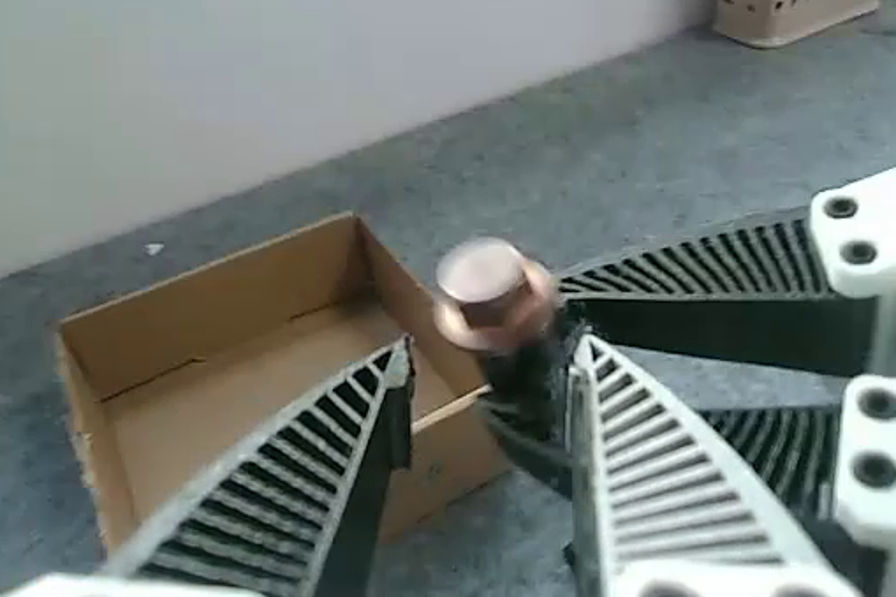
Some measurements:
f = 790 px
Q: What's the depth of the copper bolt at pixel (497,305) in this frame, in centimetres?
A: approximately 13.6 cm
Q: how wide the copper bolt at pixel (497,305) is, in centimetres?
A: approximately 2.1 cm
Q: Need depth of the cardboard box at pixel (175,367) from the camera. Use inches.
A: approximately 15.8 in
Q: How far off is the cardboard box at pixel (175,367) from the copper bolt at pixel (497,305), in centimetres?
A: approximately 31.0 cm
